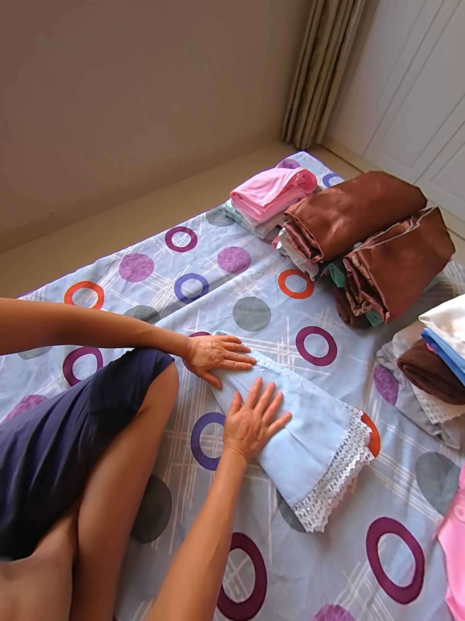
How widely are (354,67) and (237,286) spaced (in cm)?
148.8

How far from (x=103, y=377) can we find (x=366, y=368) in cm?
51.9

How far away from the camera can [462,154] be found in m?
0.966

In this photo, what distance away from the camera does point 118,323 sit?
0.337m

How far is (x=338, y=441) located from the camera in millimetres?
384

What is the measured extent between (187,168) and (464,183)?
57.45 inches

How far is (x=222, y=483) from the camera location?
324 millimetres

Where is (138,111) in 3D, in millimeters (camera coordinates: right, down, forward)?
(-380, -808, 851)

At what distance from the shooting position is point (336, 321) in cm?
51.8

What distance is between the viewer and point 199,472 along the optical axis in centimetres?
39.3

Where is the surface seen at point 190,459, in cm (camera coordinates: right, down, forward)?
(-7.9, 28.3, 39.9)

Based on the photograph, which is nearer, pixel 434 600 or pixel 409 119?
pixel 434 600

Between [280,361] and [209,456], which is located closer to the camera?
[209,456]

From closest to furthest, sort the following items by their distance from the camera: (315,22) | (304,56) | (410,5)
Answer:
(410,5)
(315,22)
(304,56)

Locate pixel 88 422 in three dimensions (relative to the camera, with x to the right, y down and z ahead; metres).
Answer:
(-0.214, 0.166, 0.312)

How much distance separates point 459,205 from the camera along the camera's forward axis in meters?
1.044

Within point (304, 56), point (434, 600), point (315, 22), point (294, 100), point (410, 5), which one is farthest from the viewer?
point (294, 100)

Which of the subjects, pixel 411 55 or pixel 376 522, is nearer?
pixel 376 522

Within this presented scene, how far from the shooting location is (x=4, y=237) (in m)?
1.010

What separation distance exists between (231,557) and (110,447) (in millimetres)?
273

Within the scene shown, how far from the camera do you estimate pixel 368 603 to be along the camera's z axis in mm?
322

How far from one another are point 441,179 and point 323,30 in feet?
3.116

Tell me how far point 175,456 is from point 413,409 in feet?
1.570
